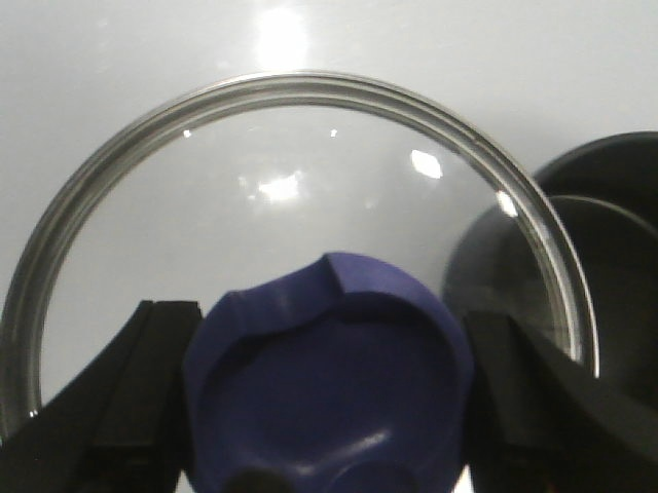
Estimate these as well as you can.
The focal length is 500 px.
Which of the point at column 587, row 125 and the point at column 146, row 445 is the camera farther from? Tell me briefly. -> My answer is the point at column 587, row 125.
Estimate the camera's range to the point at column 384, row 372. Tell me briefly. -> I'd say 9.2 cm.
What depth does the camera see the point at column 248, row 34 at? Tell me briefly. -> Approximately 30.9 cm.
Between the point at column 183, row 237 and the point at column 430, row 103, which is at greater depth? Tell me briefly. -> The point at column 183, row 237 is the farther one.
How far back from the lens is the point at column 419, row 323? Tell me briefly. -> Somewhere near 9.0 cm.
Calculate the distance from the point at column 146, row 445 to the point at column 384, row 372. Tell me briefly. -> Best guess: 4.1 cm.
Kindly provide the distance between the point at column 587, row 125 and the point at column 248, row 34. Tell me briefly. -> Around 21.1 cm.
